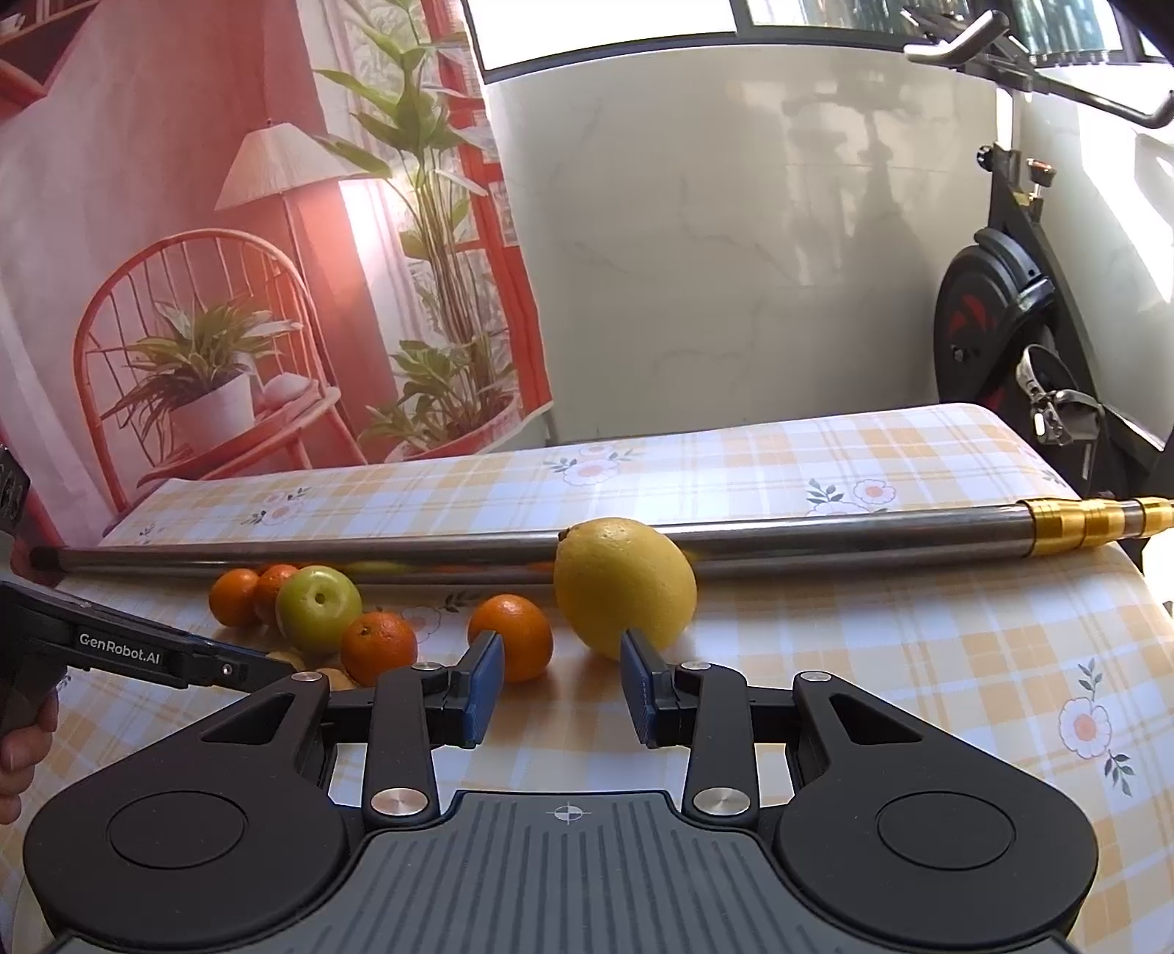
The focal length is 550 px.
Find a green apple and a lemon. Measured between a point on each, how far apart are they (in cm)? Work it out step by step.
Green apple: pixel (320, 601), depth ≈ 25.5 cm
Lemon: pixel (621, 574), depth ≈ 20.7 cm
Difference in the image plane ≈ 14.6 cm
Depth difference = 25.5 − 20.7 = 4.8 cm
Total distance = √(difference in the image plane² + depth difference²) = √(14.6² + 4.8²) = 15.4 cm
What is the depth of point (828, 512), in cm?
28.5
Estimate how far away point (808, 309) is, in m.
1.170
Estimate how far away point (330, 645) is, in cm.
25.6
